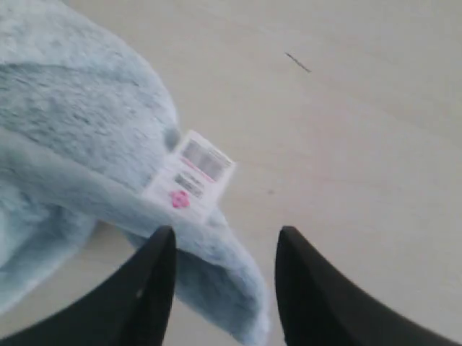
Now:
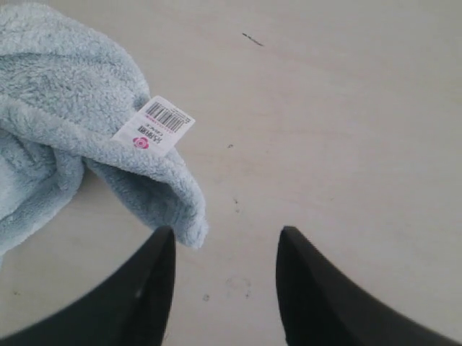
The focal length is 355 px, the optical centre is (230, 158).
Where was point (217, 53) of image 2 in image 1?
[258, 75]
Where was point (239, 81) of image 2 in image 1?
[282, 112]
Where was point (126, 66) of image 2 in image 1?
[153, 88]
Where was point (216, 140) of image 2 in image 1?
[253, 183]
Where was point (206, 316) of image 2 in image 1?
out of view
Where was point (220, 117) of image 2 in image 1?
[259, 156]
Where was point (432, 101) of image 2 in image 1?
out of view
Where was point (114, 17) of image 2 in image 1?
[129, 12]
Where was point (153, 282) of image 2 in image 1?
on the gripper
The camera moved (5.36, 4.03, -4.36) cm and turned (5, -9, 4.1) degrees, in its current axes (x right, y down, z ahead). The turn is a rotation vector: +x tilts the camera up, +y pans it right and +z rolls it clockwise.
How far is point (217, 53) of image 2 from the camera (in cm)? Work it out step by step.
Match in image 1: (258, 75)
Lens distortion: small
With the camera's turn undone = (258, 75) rotated by (-5, 9, -4.1) degrees = (309, 102)
Disparity in x = 309 - 217 = 92 px
Pixels from centre = 309 - 230 = 79 px
Depth = (focal length · move right - pixels from centre · move ahead) / disparity = (355 · 5.36 - 79 · (-4.36)) / 92 = (1902.8 - (-344.44)) / 92 = 2247.24 / 92 = 24.4 cm
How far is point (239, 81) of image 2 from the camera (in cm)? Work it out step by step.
Match in image 1: (282, 112)
Lens distortion: small
With the camera's turn undone = (282, 112) rotated by (-5, 9, -4.1) degrees = (338, 136)
Disparity in x = 338 - 239 = 99 px
Pixels from centre = 338 - 230 = 108 px
Depth = (focal length · move right - pixels from centre · move ahead) / disparity = (355 · 5.36 - 108 · (-4.36)) / 99 = (1902.8 - (-470.88)) / 99 = 2373.68 / 99 = 24.0 cm
